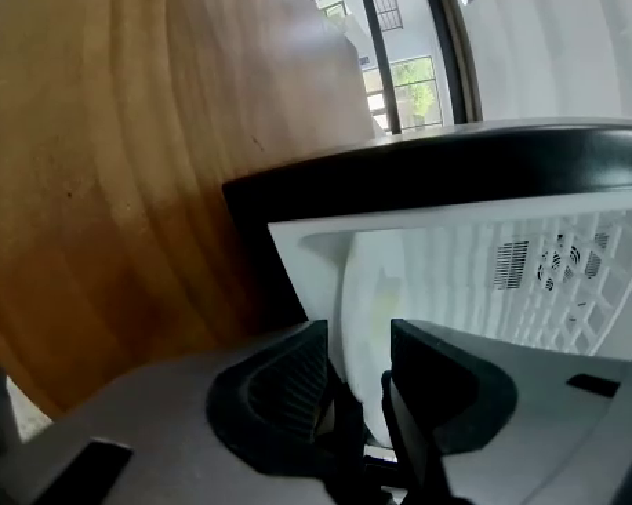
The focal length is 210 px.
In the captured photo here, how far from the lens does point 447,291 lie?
0.945 feet

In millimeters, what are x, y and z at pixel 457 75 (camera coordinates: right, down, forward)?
(323, -425, 314)

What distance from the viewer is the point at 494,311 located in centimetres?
27.1

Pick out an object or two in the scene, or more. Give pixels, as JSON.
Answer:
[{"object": "plate", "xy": [367, 286]}]

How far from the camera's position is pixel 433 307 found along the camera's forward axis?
31.2 centimetres

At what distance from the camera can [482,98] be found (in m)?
0.32

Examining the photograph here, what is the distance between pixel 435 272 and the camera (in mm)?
278

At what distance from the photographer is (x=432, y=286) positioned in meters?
0.29

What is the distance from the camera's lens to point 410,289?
1.005 feet

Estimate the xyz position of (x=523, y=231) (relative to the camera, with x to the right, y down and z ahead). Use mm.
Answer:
(269, -19, 189)

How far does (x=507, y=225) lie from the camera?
0.20 m
